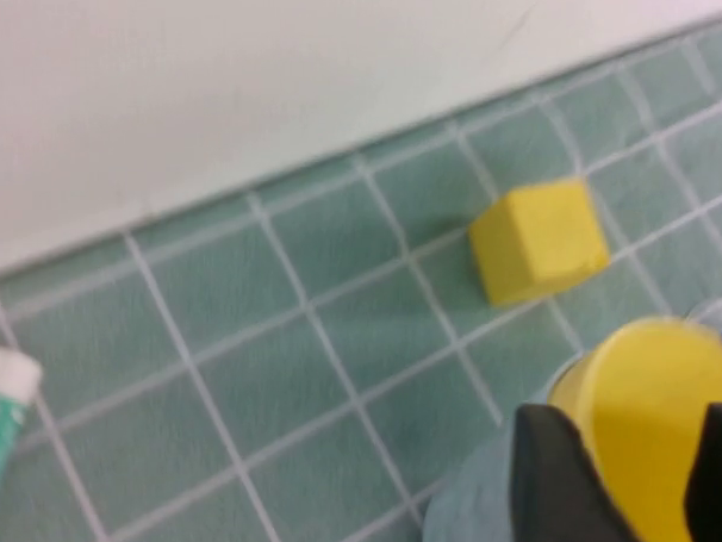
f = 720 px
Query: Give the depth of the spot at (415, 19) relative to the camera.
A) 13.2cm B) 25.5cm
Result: B
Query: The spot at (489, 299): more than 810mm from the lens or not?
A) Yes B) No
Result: B
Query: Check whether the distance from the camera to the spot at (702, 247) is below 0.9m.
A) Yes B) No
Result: A
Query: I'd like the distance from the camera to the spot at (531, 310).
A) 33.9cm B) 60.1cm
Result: A
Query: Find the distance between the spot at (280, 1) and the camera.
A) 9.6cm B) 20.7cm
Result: B
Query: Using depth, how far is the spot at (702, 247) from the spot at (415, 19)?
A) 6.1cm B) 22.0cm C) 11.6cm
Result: B
